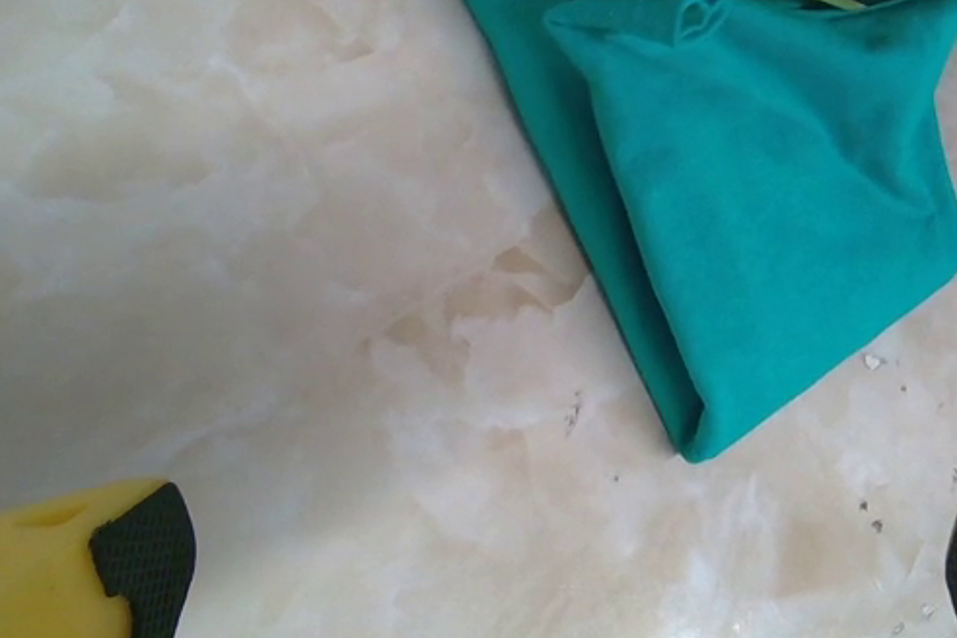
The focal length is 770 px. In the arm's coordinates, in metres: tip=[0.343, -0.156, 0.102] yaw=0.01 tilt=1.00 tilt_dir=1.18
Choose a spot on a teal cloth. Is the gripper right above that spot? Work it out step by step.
Teal cloth: pixel (734, 137)
Going straight down, the gripper lands at: (353, 555)
Gap right in the image ≈ 0.083 m
Gap up in the image ≈ 0.111 m
Image right, in the arm's axes = (cos(yaw), sin(yaw)) = (cos(0.01), sin(0.01)) = (1.000, 0.010)
Image up, in the arm's axes = (-sin(yaw), cos(yaw)) = (-0.010, 1.000)
Move = gap right · image right + gap up · image up = 0.083 · (1.000, 0.010) + 0.111 · (-0.010, 1.000) = (0.082, 0.112) m
Goal = tip + move = (0.343, -0.156) + (0.082, 0.112) = (0.425, -0.044) m
Length of the move = √(0.082² + 0.112²) = 0.139 m
Lined up (within 0.02 m)? 0.139 ≥ 0.02, so no
